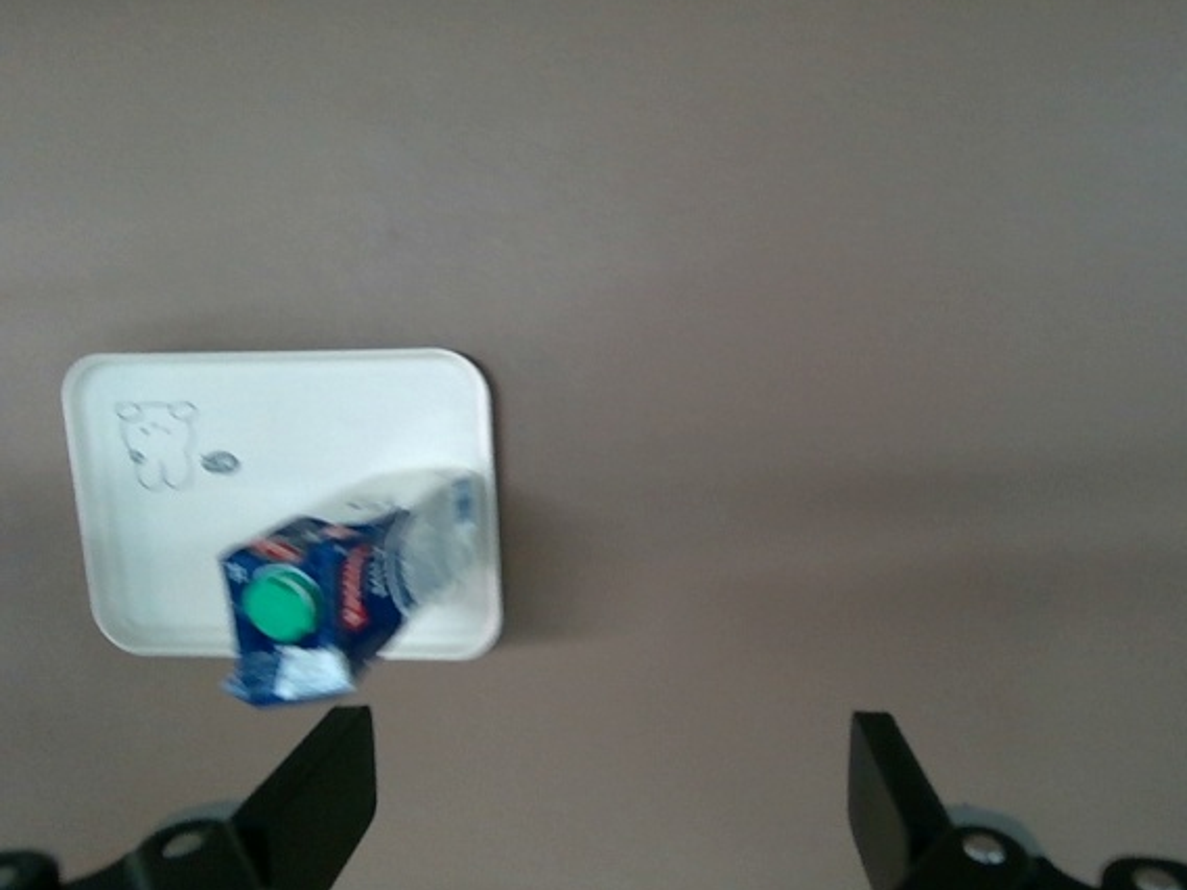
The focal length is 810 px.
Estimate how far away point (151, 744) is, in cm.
62.4
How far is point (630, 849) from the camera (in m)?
0.603
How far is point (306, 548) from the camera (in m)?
0.394
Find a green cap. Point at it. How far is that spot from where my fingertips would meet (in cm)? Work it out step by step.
Where the fingertips would meet: at (620, 732), depth ≈ 16.4 cm
Green cap: at (281, 600), depth ≈ 37.7 cm
Ahead = object depth - fingertip depth = 37.7 - 16.4 = 21.3 cm
Right of the fingertips ≈ -17.3 cm
Down from the fingertips ≈ 1.7 cm
Distance = √(ahead² + right² + down²) = √(21.3² + (-17.3)² + 1.7²) = 27.5 cm
